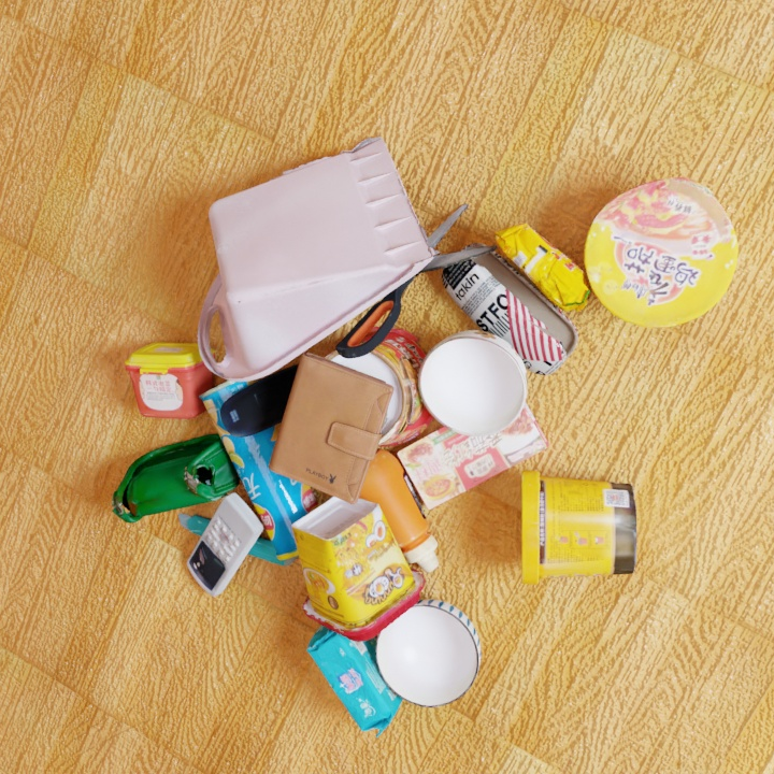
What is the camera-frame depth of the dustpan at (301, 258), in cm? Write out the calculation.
Edge pixels: (198, 336), (426, 233)
Real size across the line of sight ≈ 27.0 cm
Size in the image = √((426 − 198)² + (336 − 233)²) = 250 px
Focal length ≈ 990 px
Depth = focal length × real size ÷ size in the image = 990 × 27.0 ÷ 250 = 106.9 cm
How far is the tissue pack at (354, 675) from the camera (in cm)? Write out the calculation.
Edge pixels: (319, 628), (385, 728)
Real size across the line of sight ≈ 13.7 cm
Size in the image = √((385 − 319)² + (728 − 628)²) = 120 px
Depth = focal length × real size ÷ size in the image = 990 × 13.7 ÷ 120 = 113.0 cm
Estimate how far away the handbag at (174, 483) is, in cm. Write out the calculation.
Edge pixels: (112, 499), (232, 465)
Real size across the line of sight ≈ 14.5 cm
Size in the image = √((232 − 112)² + (499 − 465)²) = 125 px
Depth = focal length × real size ÷ size in the image = 990 × 14.5 ÷ 125 = 114.8 cm
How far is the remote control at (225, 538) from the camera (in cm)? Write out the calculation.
Edge pixels: (248, 506), (197, 584)
Real size across the line of sight ≈ 10.9 cm
Size in the image = √((248 − 197)² + (584 − 506)²) = 93 px
Depth = focal length × real size ÷ size in the image = 990 × 10.9 ÷ 93 = 116.0 cm
